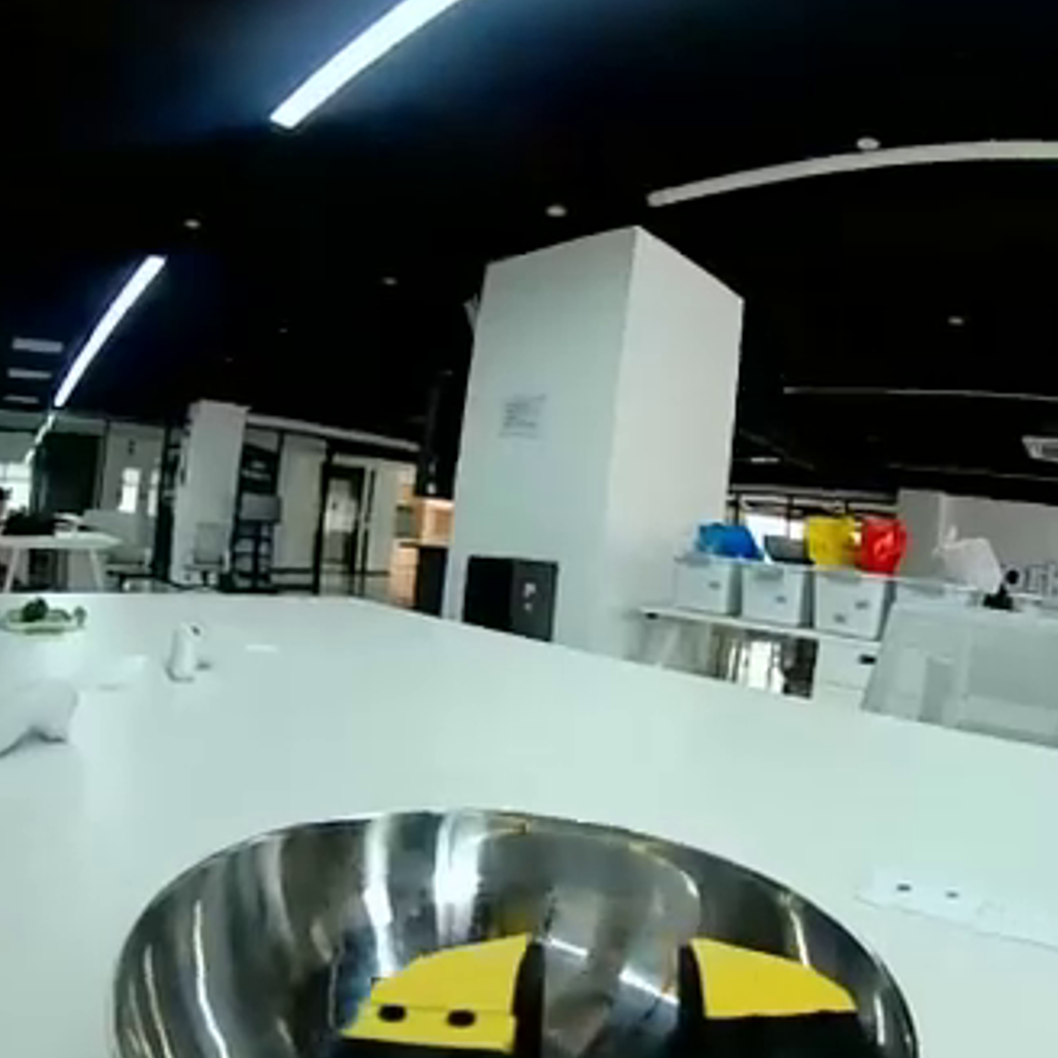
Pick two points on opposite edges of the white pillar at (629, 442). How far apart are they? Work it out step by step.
True size ≈ 134.3 cm
Opposite edges: (466, 421), (728, 455)
Apparent size = √((728 − 466)² + (455 − 421)²) = 264 px
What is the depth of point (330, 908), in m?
0.194
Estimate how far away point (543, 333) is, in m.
3.081
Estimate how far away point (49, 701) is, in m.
0.450
